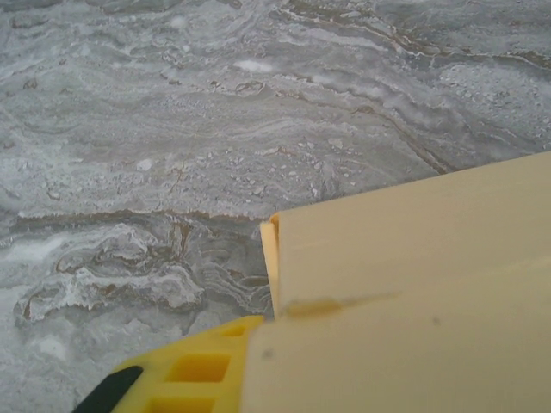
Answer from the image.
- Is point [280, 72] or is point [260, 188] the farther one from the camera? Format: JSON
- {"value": "point [280, 72]"}
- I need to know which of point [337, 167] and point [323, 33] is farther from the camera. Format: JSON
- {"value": "point [323, 33]"}
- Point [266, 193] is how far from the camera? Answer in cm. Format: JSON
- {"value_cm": 19.9}
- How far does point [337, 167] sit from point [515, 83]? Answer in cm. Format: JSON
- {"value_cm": 13.3}
